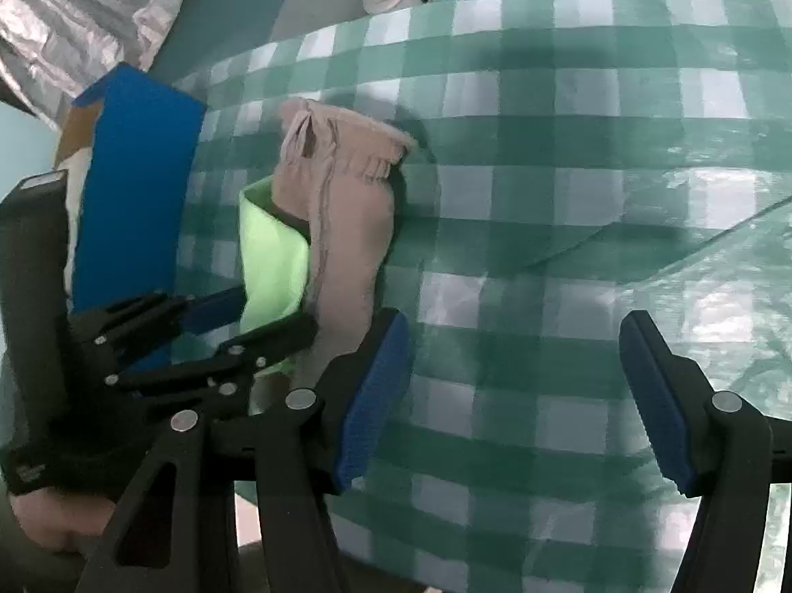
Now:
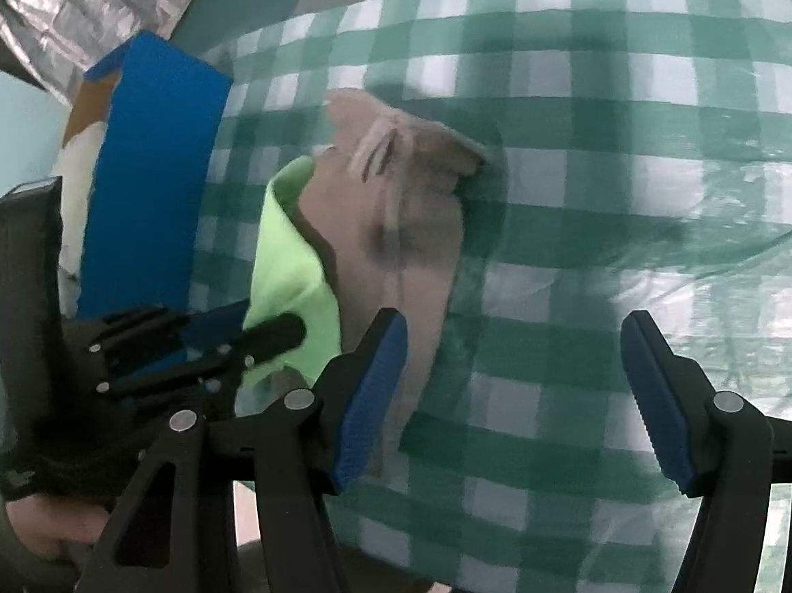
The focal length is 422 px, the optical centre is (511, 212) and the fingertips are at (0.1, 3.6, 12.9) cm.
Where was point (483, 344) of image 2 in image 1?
[435, 347]
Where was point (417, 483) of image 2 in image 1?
[376, 482]
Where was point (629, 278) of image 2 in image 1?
[552, 286]
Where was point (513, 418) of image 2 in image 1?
[457, 418]
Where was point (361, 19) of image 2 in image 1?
[317, 47]
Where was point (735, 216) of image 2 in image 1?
[656, 223]
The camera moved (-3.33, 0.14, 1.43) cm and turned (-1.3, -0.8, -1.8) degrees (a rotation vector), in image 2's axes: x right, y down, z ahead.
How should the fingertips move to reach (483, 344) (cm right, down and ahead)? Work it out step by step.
Match in image 1: (435, 347)
Lens distortion: too large to triangulate
Estimated depth ≈ 20.4 cm
Right of the camera ≈ -1.4 cm
Down from the camera ≈ 6.6 cm
Offset = (right, down, depth) - fingertips = (-1.4, 6.6, 20.4) - (0.1, 3.6, 12.9) = (-1.5, 3.0, 7.5) cm
Between the fingers? no
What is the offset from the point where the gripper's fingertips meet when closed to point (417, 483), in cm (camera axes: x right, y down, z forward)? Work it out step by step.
Match in image 1: (376, 482)
Lens distortion: too large to triangulate
Estimated depth ≈ 19.8 cm
Right of the camera ≈ -5.3 cm
Down from the camera ≈ 15.4 cm
Offset = (right, down, depth) - fingertips = (-5.3, 15.4, 19.8) - (0.1, 3.6, 12.9) = (-5.4, 11.8, 6.9) cm
Between the fingers? no
